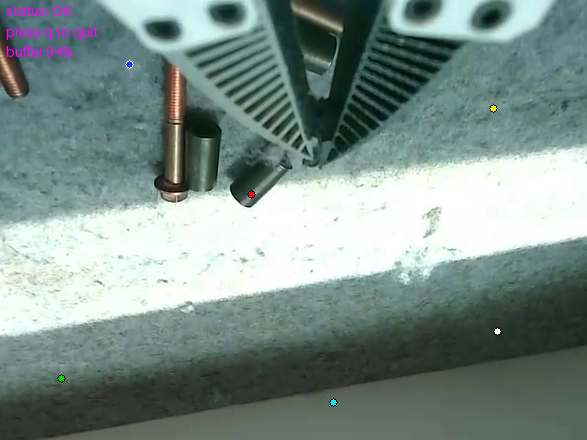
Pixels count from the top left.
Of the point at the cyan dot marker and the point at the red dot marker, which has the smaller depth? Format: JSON {"value": "point at the red dot marker"}
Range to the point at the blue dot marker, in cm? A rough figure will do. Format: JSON {"value_cm": 19}
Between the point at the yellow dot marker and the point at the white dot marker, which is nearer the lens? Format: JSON {"value": "point at the yellow dot marker"}
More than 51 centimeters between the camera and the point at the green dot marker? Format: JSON {"value": false}
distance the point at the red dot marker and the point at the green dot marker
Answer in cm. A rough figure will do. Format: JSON {"value_cm": 27}
